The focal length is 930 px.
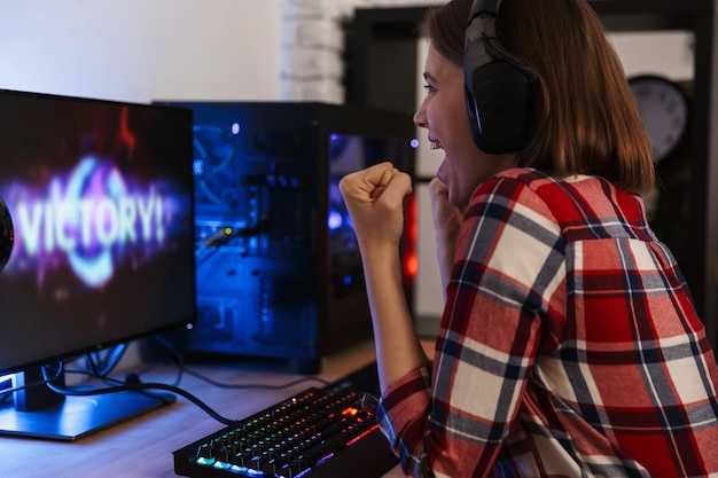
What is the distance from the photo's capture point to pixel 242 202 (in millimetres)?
1588

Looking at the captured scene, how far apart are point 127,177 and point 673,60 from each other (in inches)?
128

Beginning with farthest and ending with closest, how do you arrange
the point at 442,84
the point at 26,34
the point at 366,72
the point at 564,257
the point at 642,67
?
the point at 642,67 > the point at 366,72 > the point at 26,34 > the point at 442,84 > the point at 564,257

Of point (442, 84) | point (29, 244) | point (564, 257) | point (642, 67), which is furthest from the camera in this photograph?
point (642, 67)

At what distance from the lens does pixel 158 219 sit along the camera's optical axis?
1.41 m

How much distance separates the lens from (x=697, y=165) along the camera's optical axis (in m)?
1.91

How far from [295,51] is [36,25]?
81 centimetres

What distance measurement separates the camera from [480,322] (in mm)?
801

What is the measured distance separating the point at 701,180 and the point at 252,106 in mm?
947

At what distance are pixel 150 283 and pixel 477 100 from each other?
2.25ft

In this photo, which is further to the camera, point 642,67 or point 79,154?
point 642,67

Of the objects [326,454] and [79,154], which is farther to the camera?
[79,154]

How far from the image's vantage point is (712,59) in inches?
74.3

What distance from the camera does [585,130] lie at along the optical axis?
2.94 feet

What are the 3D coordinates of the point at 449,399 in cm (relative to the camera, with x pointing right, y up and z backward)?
(8, -14, -81)

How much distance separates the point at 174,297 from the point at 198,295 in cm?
18

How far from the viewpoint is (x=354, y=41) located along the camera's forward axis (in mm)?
2158

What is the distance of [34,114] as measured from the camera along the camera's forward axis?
117 centimetres

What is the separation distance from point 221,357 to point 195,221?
0.25 m

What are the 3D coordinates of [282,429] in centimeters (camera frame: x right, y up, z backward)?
(-9, -23, -112)

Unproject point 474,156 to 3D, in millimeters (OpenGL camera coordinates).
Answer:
(121, 86, -974)

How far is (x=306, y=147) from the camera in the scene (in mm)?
1559
